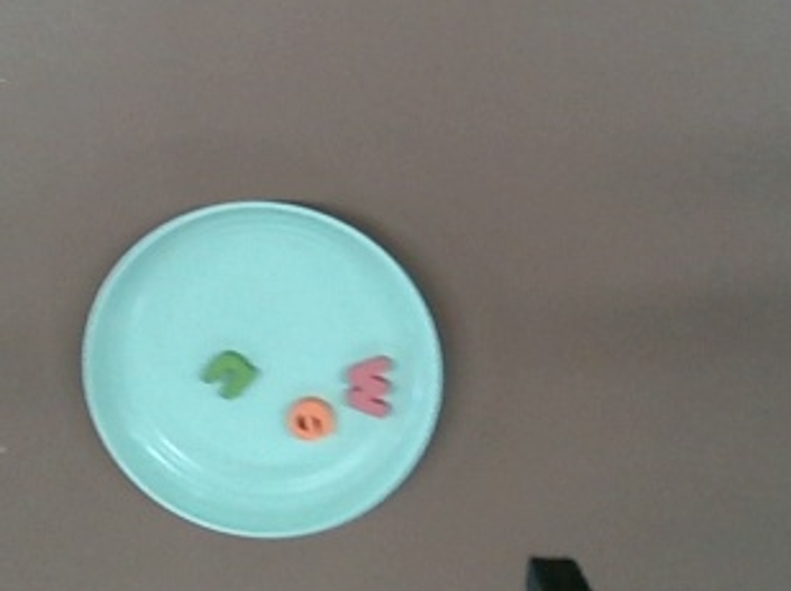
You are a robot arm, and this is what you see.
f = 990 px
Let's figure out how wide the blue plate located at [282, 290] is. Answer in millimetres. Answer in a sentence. That'd be about 200 millimeters.
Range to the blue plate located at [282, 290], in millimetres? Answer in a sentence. The camera is 558 millimeters from the blue plate located at [282, 290].
